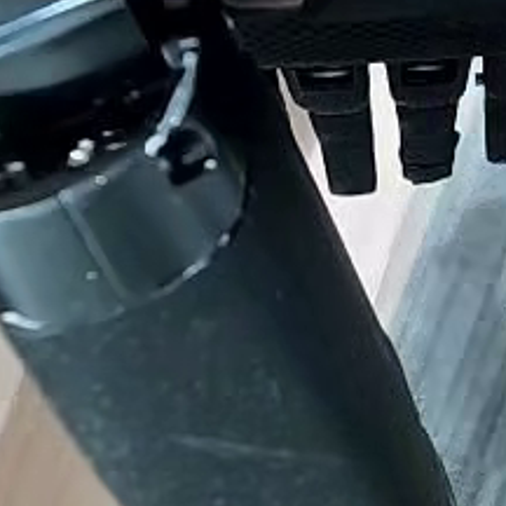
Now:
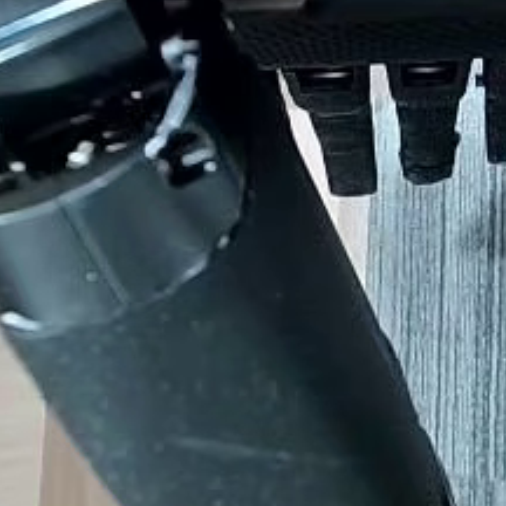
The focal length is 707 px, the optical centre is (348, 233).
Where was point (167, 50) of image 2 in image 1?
on the gripper
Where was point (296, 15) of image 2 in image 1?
on the gripper
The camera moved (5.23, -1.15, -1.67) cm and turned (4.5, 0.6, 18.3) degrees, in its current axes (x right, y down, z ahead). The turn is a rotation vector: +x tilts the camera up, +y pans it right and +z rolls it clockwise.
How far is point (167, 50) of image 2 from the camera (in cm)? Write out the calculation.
Same point in image 1: it moves with the camera, so can't triangulate
Depth by eye ≈ 5.9 cm
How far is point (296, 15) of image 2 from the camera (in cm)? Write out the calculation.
Same point in image 1: it moves with the camera, so can't triangulate
Depth by eye ≈ 6.5 cm
